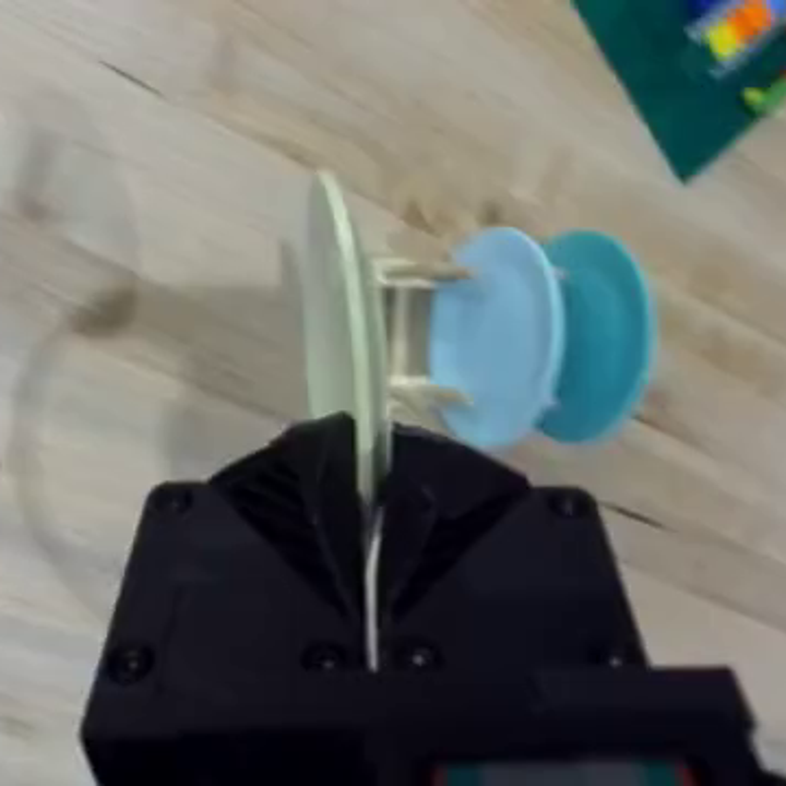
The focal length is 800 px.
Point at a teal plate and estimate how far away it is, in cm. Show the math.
Pixel: (610, 330)
Edges: (593, 441), (601, 233)
Span in pixels = √((601 - 593)² + (441 - 233)²) = 208 px
True span ≈ 10.6 cm
Distance = focal length · true span / span in pixels = 800 · 10.6 / 208 = 40.8 cm
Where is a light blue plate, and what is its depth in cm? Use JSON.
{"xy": [501, 339], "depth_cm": 40.4}
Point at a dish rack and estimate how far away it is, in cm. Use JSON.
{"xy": [415, 348], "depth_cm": 46.4}
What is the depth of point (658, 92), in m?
0.503
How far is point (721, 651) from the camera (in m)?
0.559
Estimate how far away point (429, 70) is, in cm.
45.9
